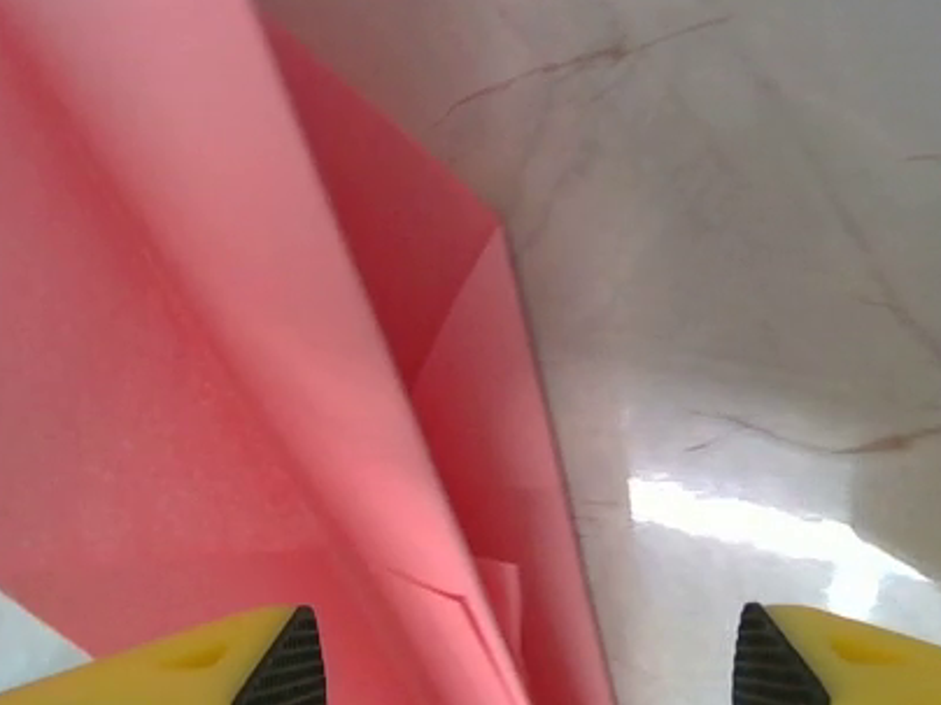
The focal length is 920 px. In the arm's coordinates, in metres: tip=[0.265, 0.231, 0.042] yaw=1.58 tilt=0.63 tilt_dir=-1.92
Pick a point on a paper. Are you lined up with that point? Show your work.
Paper: pixel (241, 364)
Spot straight below the gripper: (670, 522)
Gap right in the image ≈ -0.062 m
Gap up in the image ≈ 0.016 m
Image right, in the arm's axes = (cos(yaw), sin(yaw)) = (cos(1.58), sin(1.58)) = (-0.009, 1.000)
Image up, in the arm's axes = (-sin(yaw), cos(yaw)) = (-1.000, -0.009)
Move = gap right * image right + gap up * image up = -0.062 * (-0.009, 1.000) + 0.016 * (-1.000, -0.009) = (-0.015, -0.062) m
Target = tip + move = (0.265, 0.231) + (-0.015, -0.062) = (0.250, 0.169) m
Length of the move = sqrt((-0.015)^2 + (-0.062)^2) = 0.064 m
Lined up (within 0.02 m)? 0.064 >= 0.02, so no
